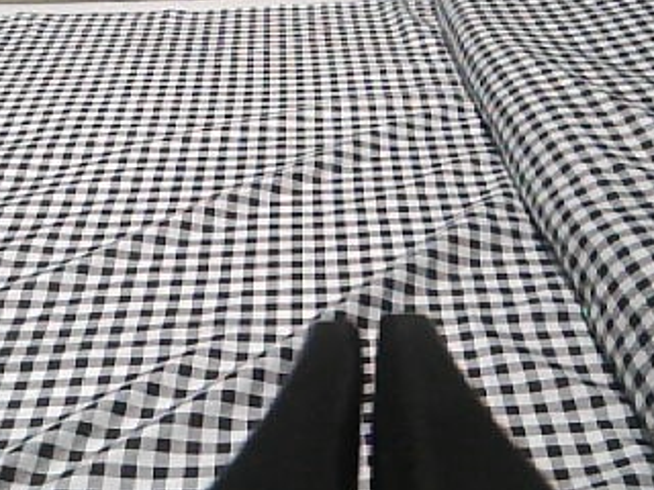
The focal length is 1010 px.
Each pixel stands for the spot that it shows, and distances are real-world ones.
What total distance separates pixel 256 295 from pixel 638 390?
1.062ft

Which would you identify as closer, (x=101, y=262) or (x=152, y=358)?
(x=152, y=358)

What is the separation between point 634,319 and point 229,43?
76.3 centimetres

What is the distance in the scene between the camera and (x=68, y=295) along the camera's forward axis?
87.9cm

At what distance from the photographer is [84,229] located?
962 millimetres

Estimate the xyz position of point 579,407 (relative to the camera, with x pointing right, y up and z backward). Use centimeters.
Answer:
(18.2, -11.6, -73.7)

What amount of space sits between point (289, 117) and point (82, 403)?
0.47m

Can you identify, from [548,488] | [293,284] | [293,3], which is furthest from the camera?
[293,3]

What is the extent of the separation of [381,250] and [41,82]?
0.56 meters

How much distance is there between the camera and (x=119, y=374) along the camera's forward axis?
0.79 metres

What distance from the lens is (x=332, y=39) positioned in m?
1.31

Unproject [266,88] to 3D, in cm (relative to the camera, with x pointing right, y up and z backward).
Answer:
(-7.2, 18.7, -120.0)

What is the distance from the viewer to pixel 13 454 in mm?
717

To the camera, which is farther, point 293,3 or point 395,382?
point 293,3

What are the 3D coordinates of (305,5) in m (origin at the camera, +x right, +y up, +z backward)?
(-0.031, 0.344, -1.425)

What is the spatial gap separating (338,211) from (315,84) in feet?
0.94

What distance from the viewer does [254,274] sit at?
0.89 metres

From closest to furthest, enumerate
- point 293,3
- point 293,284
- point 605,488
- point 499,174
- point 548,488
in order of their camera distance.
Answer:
1. point 548,488
2. point 605,488
3. point 293,284
4. point 499,174
5. point 293,3

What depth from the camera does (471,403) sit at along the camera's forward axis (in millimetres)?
95

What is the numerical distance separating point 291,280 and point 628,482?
1.091ft

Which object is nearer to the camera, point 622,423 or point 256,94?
point 622,423

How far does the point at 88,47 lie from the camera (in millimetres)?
1332

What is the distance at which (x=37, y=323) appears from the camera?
0.85 m
